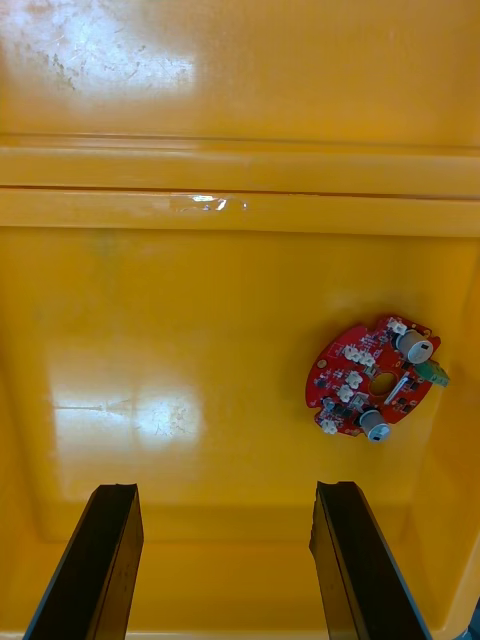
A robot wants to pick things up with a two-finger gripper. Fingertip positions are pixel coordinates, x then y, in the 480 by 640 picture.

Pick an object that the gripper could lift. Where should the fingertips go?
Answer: [[323, 330], [434, 387]]

